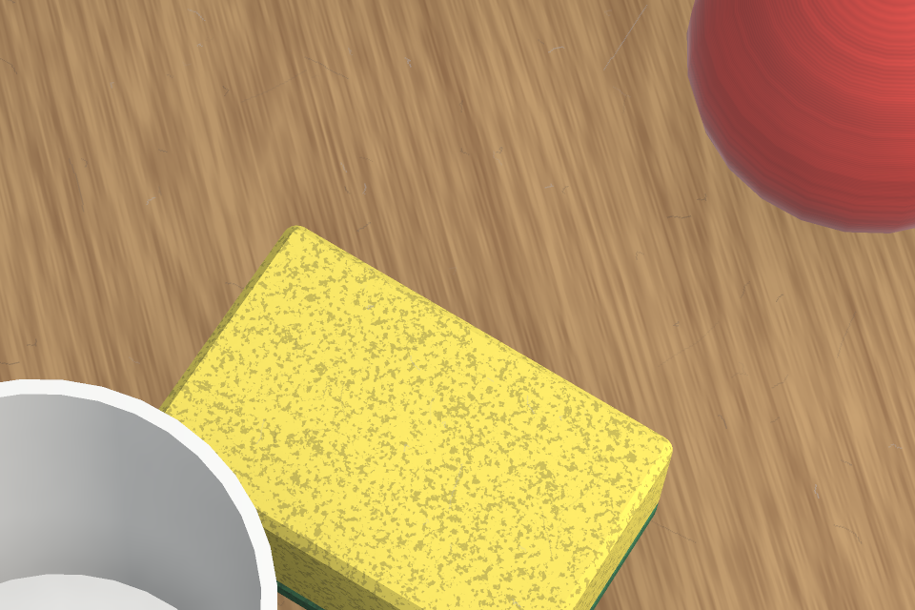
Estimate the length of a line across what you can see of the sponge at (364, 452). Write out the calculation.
True size ≈ 9.9 cm
Edge pixels: (197, 355), (603, 592)
Size in pixels = √((603 − 197)² + (592 − 355)²) = 470 px
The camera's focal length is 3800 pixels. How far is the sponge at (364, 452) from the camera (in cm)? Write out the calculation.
Depth = focal length × true size ÷ size in pixels = 3800 × 9.9 ÷ 470 = 80.0 cm
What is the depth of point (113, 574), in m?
0.80
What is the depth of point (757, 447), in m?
0.83
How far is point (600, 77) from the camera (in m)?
0.86
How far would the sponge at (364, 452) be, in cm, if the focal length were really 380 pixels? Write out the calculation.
Depth = focal length × true size ÷ size in pixels = 380 × 9.9 ÷ 470 = 8.0 cm
